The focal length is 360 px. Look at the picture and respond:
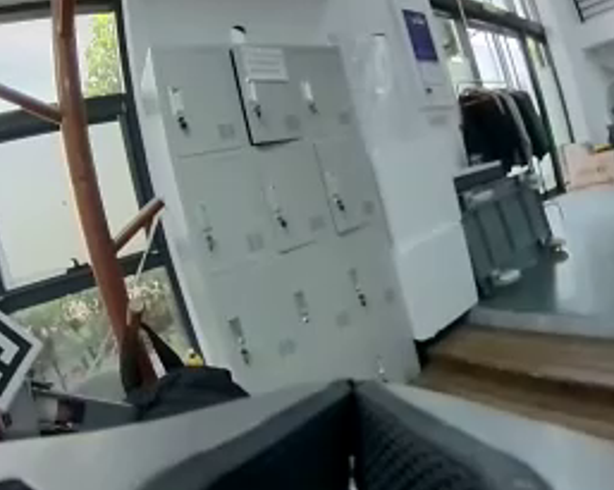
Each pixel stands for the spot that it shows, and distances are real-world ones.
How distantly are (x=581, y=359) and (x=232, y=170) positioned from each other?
164.6 cm

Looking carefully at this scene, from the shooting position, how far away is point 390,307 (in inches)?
70.10

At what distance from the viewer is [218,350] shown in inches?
56.78

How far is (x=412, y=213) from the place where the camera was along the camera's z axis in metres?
1.797

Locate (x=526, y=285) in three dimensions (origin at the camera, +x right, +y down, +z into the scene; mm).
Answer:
(1355, 283, 1997)

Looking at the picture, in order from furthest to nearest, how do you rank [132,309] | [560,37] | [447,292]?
[560,37] → [447,292] → [132,309]

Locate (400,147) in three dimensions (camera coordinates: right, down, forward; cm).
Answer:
(48.1, -50.9, 177.8)

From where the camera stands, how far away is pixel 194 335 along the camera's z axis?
2.002 m

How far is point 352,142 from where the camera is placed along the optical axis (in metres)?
1.638

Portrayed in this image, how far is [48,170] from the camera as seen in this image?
163.5cm

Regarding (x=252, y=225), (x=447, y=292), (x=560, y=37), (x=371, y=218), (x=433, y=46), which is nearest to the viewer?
(x=252, y=225)

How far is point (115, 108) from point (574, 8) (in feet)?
23.867

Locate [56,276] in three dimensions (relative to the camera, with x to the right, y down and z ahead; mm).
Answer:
(-1248, 176, 1660)

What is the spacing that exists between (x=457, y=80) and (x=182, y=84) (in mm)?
3063

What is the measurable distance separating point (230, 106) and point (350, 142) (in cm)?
58.1

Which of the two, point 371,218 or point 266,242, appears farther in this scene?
point 371,218

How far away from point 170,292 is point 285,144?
1068 millimetres

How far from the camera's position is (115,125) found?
1777 mm

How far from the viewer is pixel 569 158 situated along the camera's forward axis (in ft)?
14.100

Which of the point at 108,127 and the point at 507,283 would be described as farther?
the point at 507,283

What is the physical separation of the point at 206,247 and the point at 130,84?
1.112 meters

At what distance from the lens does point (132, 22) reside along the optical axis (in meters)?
1.539

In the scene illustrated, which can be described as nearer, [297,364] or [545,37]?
[297,364]
